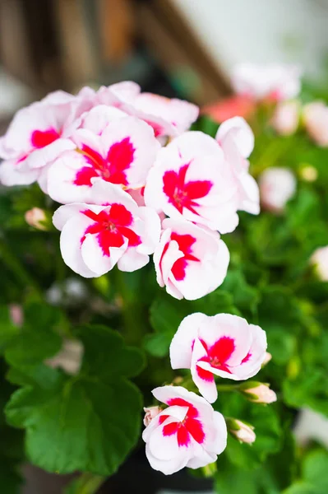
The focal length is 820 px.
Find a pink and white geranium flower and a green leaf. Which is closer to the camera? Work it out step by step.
Pink and white geranium flower: pixel (103, 156), depth ≈ 35.5 cm
Green leaf: pixel (81, 408), depth ≈ 41.1 cm
Depths: 35.5 < 41.1
Closer to the camera: pink and white geranium flower
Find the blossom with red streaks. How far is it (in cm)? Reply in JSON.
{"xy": [106, 231], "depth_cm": 34.6}
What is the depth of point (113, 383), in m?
0.411
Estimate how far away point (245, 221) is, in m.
0.528
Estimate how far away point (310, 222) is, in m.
0.536
